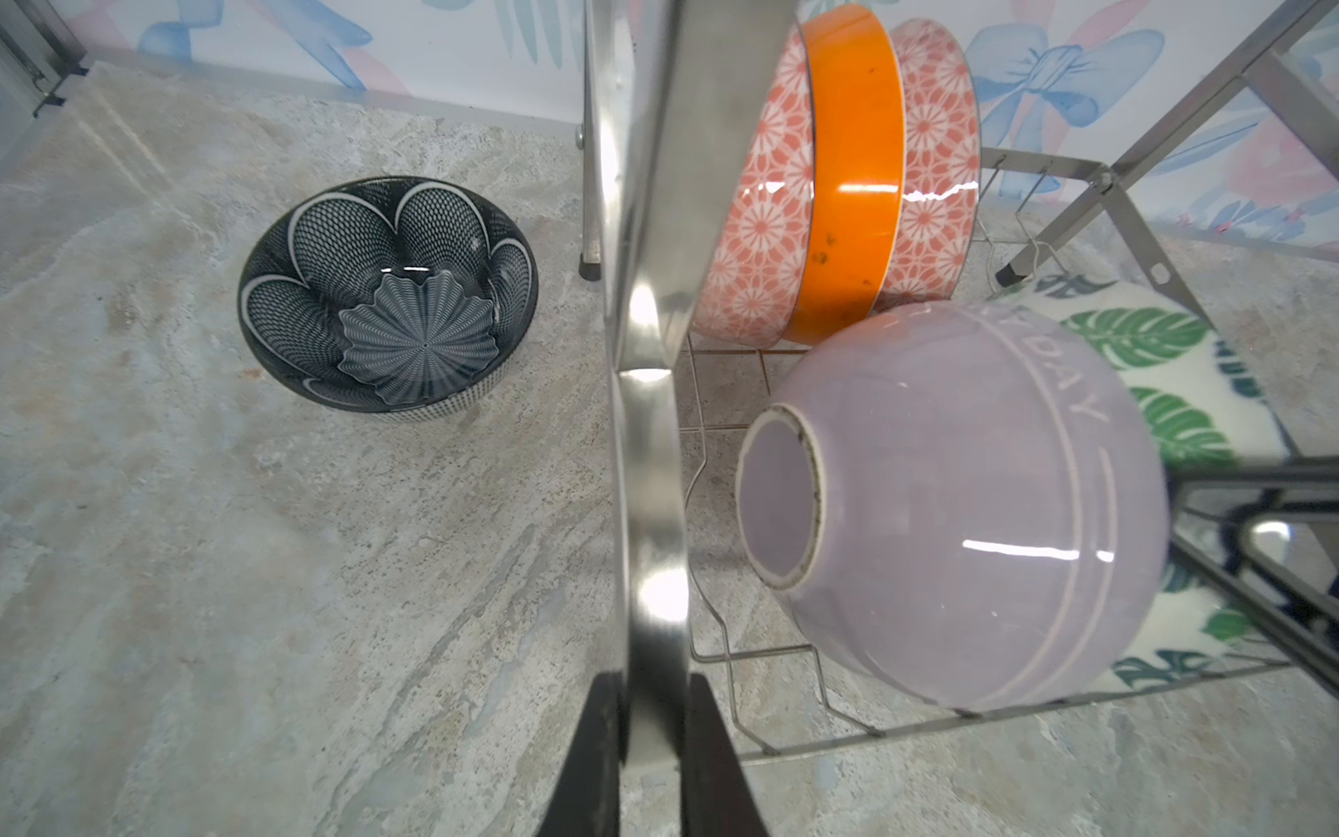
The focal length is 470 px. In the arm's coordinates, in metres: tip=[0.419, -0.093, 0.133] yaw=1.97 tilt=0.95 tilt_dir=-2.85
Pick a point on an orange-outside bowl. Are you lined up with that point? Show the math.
Orange-outside bowl: at (855, 182)
Going straight down, the gripper lands at: (655, 700)
Offset right in the picture: about 0.060 m
Offset up in the picture: about 0.132 m
Picture right, in the arm's axes = (cos(yaw), sin(yaw)) = (cos(1.97), sin(1.97)) = (-0.389, 0.921)
Picture up, in the arm's axes = (-sin(yaw), cos(yaw)) = (-0.921, -0.389)
Move = offset right * picture right + offset up * picture up = 0.060 * (-0.389, 0.921) + 0.132 * (-0.921, -0.389) = (-0.145, 0.004) m
Goal = tip + move = (0.419, -0.093) + (-0.145, 0.004) = (0.274, -0.089) m
Length of the move = sqrt((-0.145)^2 + 0.004^2) = 0.145 m
Lined up (within 0.02 m)? 0.145 >= 0.02, so no
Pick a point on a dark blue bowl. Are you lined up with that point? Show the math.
Dark blue bowl: at (391, 297)
Going straight down, the gripper lands at: (655, 700)
Offset right in the picture: about -0.120 m
Offset up in the picture: about 0.168 m
Picture right, in the arm's axes = (cos(yaw), sin(yaw)) = (cos(1.97), sin(1.97)) = (-0.389, 0.921)
Picture up, in the arm's axes = (-sin(yaw), cos(yaw)) = (-0.921, -0.389)
Move = offset right * picture right + offset up * picture up = -0.120 * (-0.389, 0.921) + 0.168 * (-0.921, -0.389) = (-0.108, -0.176) m
Goal = tip + move = (0.419, -0.093) + (-0.108, -0.176) = (0.311, -0.269) m
Length of the move = sqrt((-0.108)^2 + (-0.176)^2) = 0.206 m
Lined up (within 0.02 m)? 0.206 >= 0.02, so no
